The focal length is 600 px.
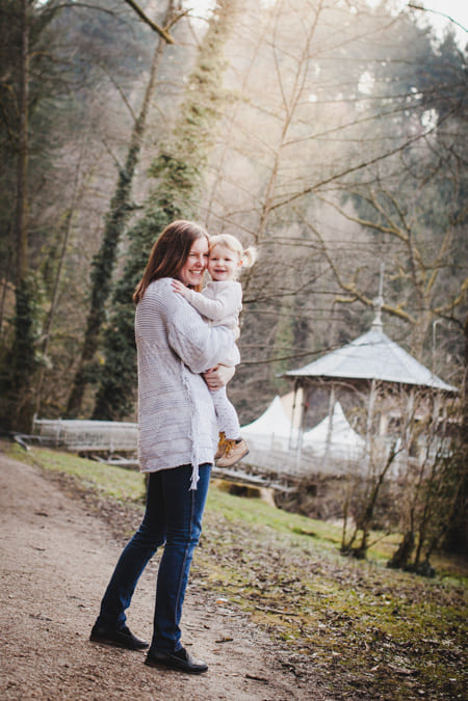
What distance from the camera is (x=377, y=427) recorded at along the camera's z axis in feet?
27.7

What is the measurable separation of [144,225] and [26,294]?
3.44 meters

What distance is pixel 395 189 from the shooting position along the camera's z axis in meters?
22.6

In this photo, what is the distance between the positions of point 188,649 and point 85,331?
1640 centimetres

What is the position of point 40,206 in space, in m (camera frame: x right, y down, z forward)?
(-7.09, -5.29, 21.98)

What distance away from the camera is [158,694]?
2055mm

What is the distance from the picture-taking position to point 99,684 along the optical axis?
2012 mm

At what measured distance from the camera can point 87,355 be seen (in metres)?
18.2

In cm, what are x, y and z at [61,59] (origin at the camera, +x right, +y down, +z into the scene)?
(-395, -668, 1378)

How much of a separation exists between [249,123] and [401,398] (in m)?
3.78

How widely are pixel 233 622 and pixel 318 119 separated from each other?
17.5 feet

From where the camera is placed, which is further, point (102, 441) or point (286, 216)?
point (102, 441)

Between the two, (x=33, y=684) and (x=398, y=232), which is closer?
(x=33, y=684)

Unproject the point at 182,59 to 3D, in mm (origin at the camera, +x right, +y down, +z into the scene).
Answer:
(-1773, -10030, 20703)

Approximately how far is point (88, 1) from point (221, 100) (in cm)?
1997

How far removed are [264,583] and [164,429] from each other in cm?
312

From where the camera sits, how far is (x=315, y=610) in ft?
14.0

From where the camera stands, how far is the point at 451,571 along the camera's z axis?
8.84 meters

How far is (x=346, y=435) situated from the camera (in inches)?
334

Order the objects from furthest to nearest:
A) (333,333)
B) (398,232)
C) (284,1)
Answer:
(398,232)
(333,333)
(284,1)

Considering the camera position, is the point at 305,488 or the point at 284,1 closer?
the point at 284,1

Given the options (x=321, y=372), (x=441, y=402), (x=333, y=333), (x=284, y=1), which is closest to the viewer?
(x=284, y=1)

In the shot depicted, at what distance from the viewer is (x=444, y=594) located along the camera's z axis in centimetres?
635
